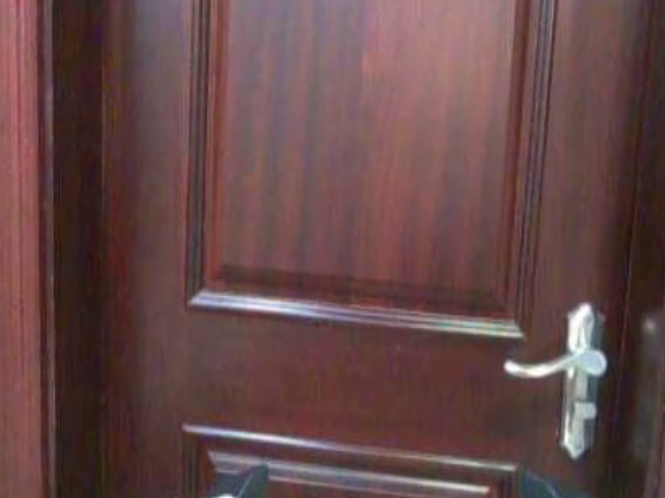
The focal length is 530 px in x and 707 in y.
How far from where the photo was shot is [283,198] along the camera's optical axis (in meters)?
0.671

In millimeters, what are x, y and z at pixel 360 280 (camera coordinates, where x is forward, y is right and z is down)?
(656, 36, 30)

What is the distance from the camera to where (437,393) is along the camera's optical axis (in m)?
0.640

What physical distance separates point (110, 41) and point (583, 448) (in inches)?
27.63

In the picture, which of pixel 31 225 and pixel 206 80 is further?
pixel 206 80

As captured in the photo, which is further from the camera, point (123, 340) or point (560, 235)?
point (123, 340)

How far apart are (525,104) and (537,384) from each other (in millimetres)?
256

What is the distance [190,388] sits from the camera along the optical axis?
0.691 metres

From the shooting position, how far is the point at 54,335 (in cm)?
62.2

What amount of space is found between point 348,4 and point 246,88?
0.148 metres

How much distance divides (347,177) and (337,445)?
0.257 m

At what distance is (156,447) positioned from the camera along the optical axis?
2.293ft

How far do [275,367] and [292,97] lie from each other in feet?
0.842

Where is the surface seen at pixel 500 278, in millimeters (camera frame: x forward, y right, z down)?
(628, 207, 28)

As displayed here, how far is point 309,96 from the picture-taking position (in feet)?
2.180

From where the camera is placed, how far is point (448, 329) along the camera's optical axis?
63.8 cm

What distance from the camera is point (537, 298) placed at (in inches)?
24.44

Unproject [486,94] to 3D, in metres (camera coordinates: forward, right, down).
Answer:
(0.630, 0.186, -0.139)

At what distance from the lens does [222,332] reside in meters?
0.683

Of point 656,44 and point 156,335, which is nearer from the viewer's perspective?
point 656,44

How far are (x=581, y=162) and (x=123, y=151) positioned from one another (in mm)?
572
